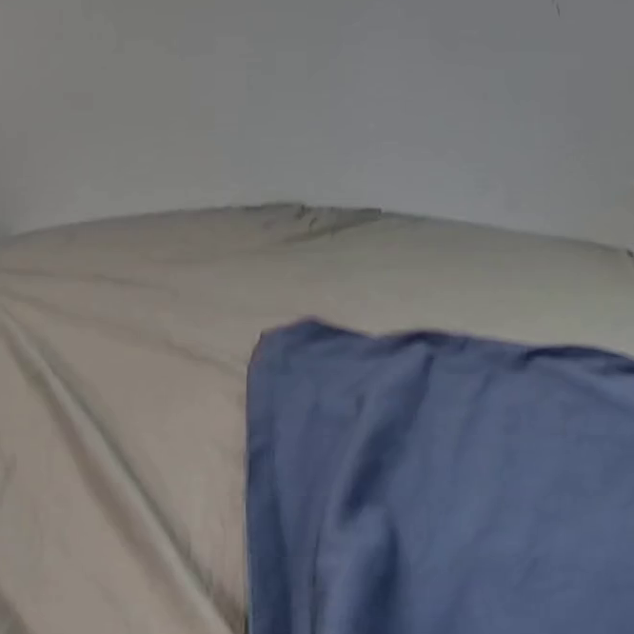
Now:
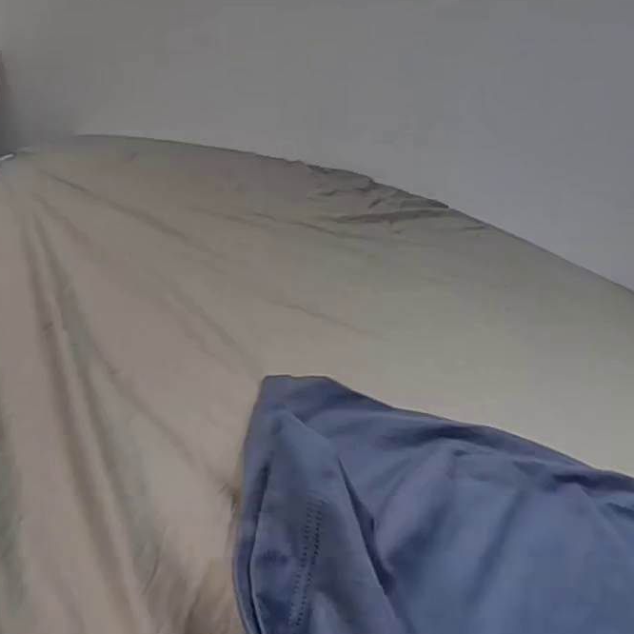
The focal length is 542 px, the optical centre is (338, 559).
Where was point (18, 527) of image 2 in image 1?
[44, 543]
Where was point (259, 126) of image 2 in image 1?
[184, 182]
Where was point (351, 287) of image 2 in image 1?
[313, 290]
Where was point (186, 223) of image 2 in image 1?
[140, 276]
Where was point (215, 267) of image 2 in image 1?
[179, 302]
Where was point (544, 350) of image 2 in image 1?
[510, 302]
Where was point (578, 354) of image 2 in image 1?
[544, 299]
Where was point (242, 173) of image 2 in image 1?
[180, 227]
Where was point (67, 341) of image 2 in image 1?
[55, 388]
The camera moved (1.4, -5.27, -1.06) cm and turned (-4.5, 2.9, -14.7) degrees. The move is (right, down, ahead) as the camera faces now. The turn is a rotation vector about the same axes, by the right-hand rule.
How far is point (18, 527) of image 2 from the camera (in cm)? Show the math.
Same point in image 1: (44, 543)
Lens distortion: too large to triangulate
Depth by eye ≈ 26.4 cm
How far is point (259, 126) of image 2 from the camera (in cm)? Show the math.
Same point in image 1: (184, 182)
Lens distortion: too large to triangulate
Depth by eye ≈ 99.9 cm
